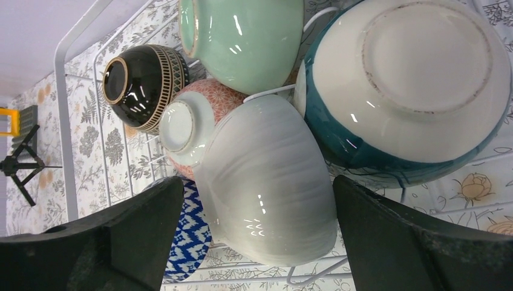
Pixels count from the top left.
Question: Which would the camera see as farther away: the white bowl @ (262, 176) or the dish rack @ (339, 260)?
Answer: dish rack

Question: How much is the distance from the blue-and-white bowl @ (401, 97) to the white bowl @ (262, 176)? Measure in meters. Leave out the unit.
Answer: 0.074

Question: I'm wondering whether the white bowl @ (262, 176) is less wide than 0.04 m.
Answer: no

